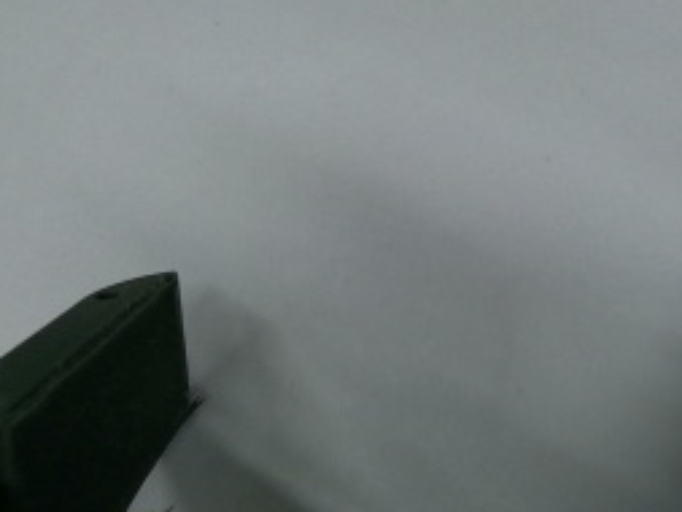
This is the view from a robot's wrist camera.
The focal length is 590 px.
The point at <303, 499> and the point at <411, 52>: which is further from the camera?

Measured from the camera, the farther of the point at <303, 499> and the point at <411, 52> is the point at <411, 52>.

Estimate the true distance between the point at <470, 286> and the point at <354, 338>. Give it in cm.

Measured in 3D, the distance from the point at <470, 286> to the point at <354, 338> is 2.4 cm.

Roughly how far is the point at <411, 52> from the point at <553, 63> in the actual scene? Give it in cm.

The vector from the point at <411, 52> to the point at <553, 63> has a length of 3.3 cm.

Estimate the true distance between the point at <303, 499> and the point at <367, 189>. Give it in cm.

The straight-line distance between the point at <303, 499> and the point at <367, 189> is 5.9 cm.

Looking at this photo, what's the depth of the point at <470, 286>? Give it in cm.

Relative to the camera, the point at <470, 286> sits at a depth of 10.8 cm.

